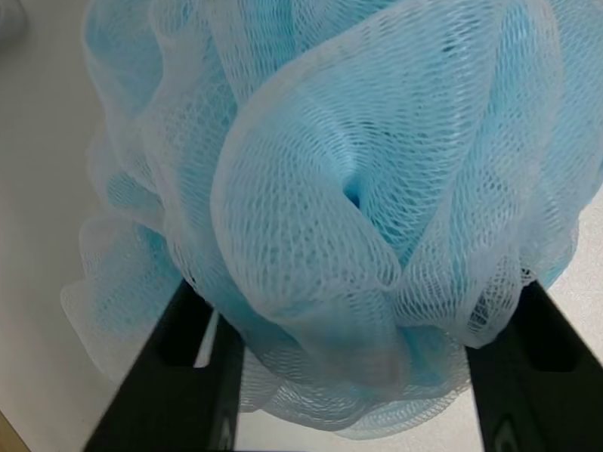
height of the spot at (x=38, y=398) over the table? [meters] 0.000
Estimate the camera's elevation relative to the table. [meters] 0.185
